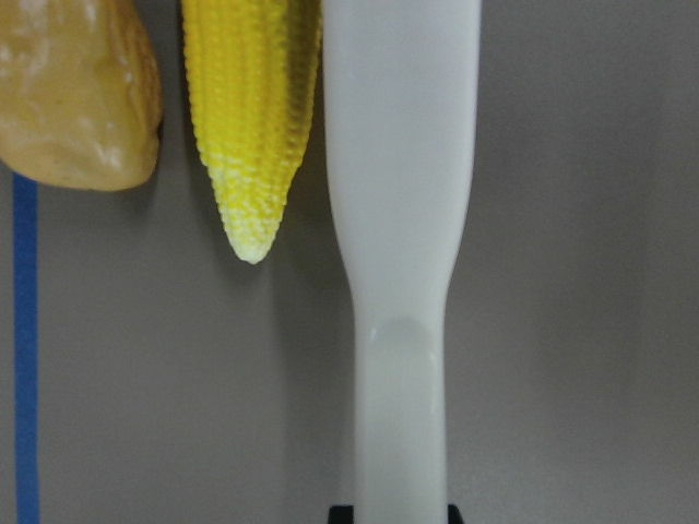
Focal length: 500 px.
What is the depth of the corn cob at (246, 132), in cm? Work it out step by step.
Real size ≈ 3.8 cm
Opposite edges: (194, 132), (308, 132)
Size in pixels = 308 − 194 = 114 px
Distance = focal length × real size ÷ size in pixels = 500 × 3.8 ÷ 114 = 16.7 cm
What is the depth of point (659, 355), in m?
0.210
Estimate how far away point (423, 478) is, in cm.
12.3
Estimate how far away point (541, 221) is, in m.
0.203
